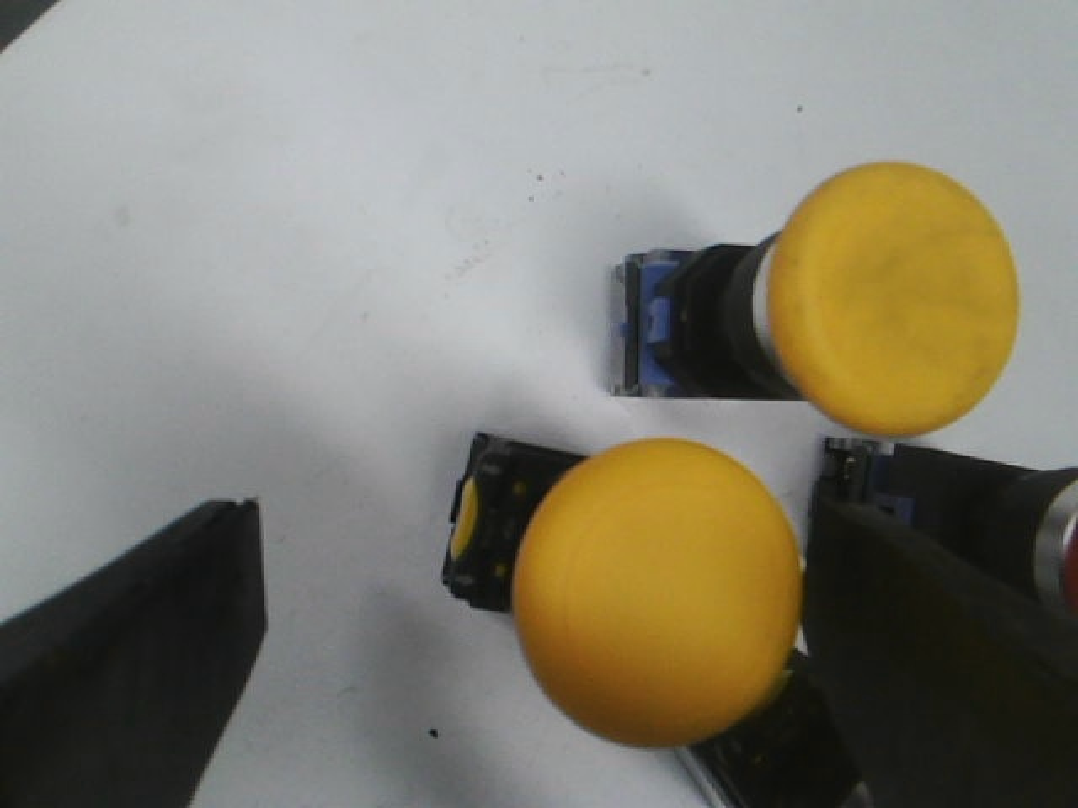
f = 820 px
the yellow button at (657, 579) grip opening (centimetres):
4
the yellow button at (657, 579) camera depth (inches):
4
